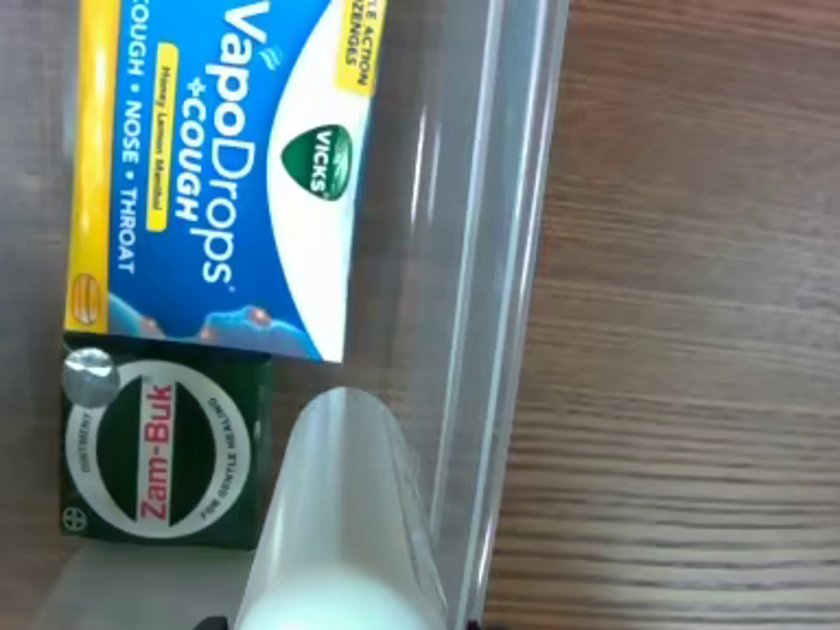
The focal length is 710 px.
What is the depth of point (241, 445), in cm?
21.0
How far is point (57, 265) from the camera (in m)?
0.227
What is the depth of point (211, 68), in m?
0.186
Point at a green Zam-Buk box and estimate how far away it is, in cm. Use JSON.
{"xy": [165, 403], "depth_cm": 20.5}
